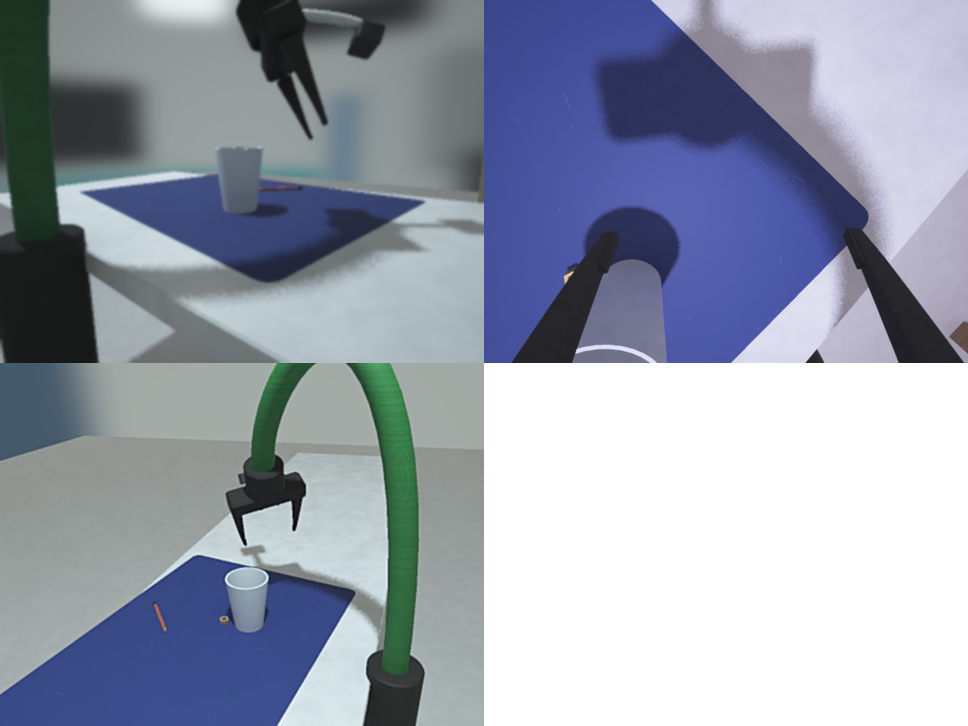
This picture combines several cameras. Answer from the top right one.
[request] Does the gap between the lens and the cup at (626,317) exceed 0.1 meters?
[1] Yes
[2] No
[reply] 1
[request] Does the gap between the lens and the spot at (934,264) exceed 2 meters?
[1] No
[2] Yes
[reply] 1
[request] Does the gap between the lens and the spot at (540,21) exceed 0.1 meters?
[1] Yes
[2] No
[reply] 1
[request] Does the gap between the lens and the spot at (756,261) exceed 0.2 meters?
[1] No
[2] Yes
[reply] 2
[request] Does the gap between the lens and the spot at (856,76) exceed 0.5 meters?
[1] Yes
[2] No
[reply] 2
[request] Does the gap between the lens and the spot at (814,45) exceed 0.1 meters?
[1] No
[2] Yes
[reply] 2
